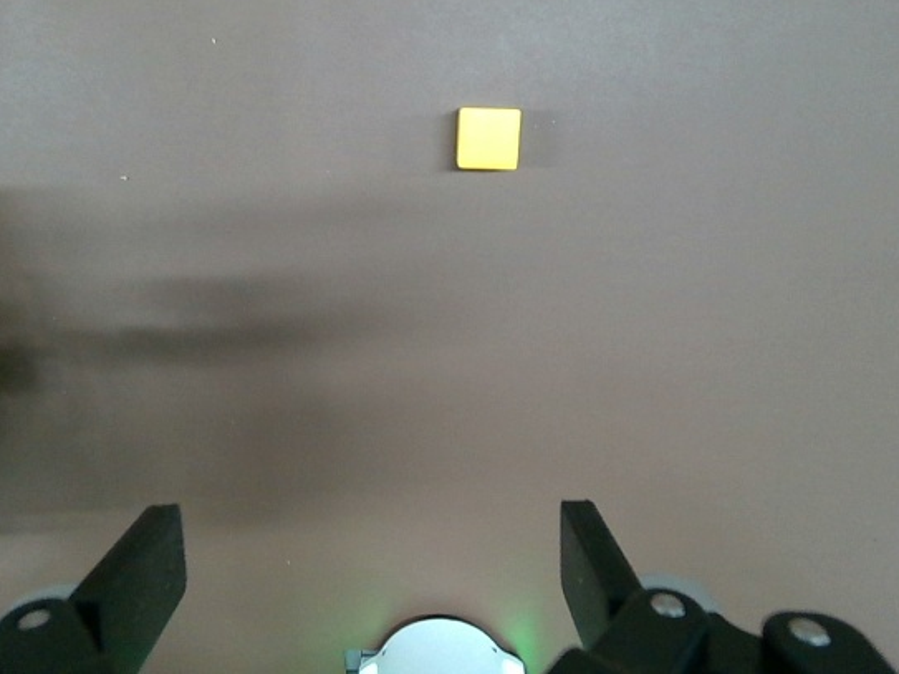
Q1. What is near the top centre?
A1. a yellow block

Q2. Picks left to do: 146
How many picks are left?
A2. 146 picks

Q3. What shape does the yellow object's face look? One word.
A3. square

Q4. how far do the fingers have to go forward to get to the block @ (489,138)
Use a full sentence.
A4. Depth-wise, along the approach, the block @ (489,138) lies in front of the fingers by 39.4 cm.

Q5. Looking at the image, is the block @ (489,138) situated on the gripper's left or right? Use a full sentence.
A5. Relative to my fingers, the block @ (489,138) is on my right.

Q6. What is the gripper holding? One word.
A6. nothing

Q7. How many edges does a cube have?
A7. 12 edges

